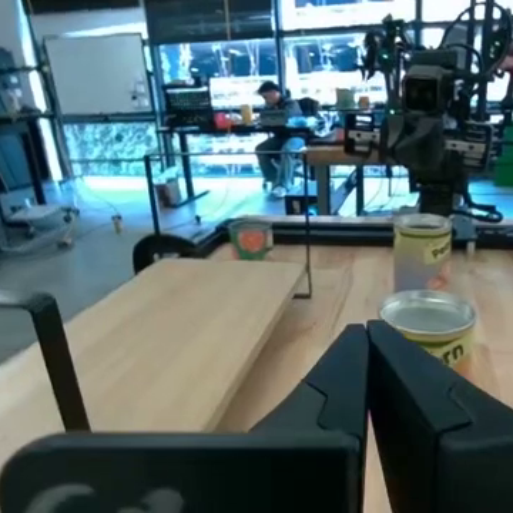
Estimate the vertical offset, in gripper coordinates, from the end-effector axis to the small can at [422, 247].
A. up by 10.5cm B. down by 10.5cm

B

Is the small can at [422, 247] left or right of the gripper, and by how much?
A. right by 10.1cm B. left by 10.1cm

A

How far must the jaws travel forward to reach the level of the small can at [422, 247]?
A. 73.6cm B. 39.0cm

B

